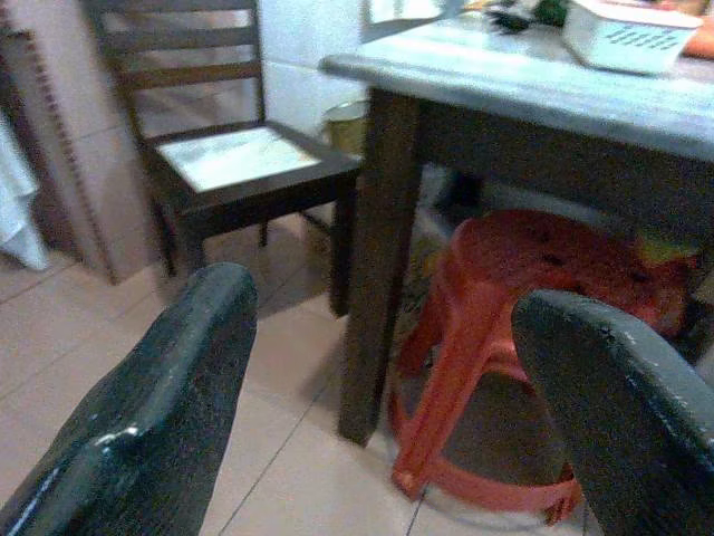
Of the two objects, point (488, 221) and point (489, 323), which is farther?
point (488, 221)

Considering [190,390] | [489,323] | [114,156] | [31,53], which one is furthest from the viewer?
[114,156]

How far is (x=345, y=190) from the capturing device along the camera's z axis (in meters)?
0.95

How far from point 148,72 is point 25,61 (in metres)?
0.22

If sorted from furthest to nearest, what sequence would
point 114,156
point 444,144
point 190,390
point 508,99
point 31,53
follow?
point 114,156 > point 31,53 > point 444,144 > point 508,99 > point 190,390

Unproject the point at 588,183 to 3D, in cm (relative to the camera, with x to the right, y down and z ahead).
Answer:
(21.2, -7.8, 42.1)

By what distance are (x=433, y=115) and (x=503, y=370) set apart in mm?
332

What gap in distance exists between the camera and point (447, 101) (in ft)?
1.36

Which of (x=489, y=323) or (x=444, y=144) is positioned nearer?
(x=444, y=144)

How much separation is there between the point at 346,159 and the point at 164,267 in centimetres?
60.2

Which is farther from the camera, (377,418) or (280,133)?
(280,133)

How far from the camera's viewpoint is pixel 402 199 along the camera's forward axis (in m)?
0.54

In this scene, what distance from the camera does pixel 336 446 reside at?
34.71 inches

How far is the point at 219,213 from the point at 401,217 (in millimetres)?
400

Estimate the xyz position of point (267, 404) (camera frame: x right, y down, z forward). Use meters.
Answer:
(-0.196, 0.286, 0.940)

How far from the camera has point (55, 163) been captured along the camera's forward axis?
101.8cm

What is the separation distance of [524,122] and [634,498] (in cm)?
40.3

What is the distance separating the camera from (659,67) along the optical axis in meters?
0.49

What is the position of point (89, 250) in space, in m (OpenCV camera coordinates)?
(-0.707, -0.043, 1.173)

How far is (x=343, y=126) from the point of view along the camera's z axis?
3.620 ft

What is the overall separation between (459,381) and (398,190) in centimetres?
29.0

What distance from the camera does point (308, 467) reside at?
84.4cm

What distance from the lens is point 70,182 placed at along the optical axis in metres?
1.03
